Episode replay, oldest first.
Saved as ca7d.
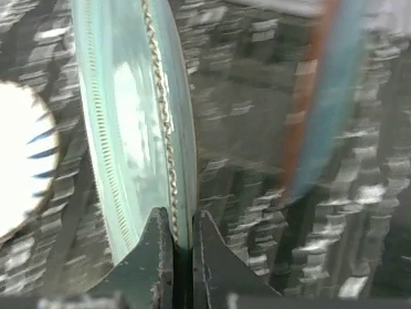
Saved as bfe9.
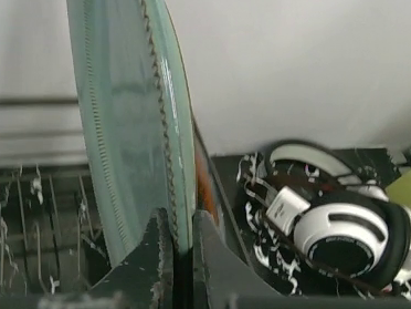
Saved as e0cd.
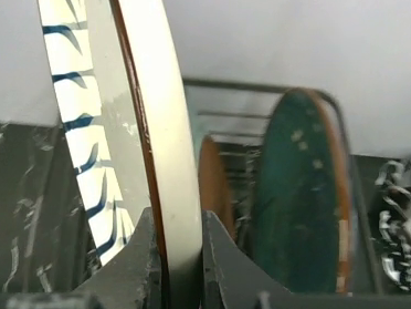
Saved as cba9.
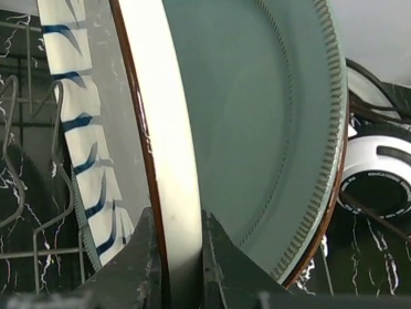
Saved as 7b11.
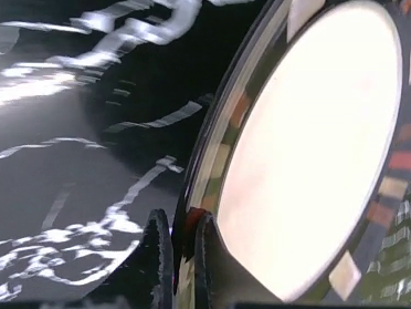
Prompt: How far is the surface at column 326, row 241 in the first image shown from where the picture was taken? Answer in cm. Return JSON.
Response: {"value_cm": 42.8}

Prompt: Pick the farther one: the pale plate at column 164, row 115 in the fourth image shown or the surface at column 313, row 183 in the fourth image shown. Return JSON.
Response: {"value": "surface at column 313, row 183 in the fourth image shown"}

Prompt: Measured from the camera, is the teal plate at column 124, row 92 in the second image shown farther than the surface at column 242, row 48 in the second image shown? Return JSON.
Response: {"value": false}

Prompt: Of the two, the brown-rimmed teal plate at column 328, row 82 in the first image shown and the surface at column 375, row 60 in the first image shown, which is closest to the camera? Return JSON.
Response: {"value": "brown-rimmed teal plate at column 328, row 82 in the first image shown"}

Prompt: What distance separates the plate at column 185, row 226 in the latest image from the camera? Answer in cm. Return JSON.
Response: {"value_cm": 12.6}

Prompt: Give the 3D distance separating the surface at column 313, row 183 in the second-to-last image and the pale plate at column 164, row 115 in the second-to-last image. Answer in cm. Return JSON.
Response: {"value_cm": 9.9}

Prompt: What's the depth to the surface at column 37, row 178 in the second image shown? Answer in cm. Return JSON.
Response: {"value_cm": 44.3}

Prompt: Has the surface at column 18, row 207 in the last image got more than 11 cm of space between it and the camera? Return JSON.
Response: {"value": true}

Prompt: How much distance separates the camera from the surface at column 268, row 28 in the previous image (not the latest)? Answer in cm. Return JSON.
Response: {"value_cm": 21.1}

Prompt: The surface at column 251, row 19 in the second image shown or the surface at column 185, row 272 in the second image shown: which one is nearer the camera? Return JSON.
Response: {"value": "surface at column 185, row 272 in the second image shown"}

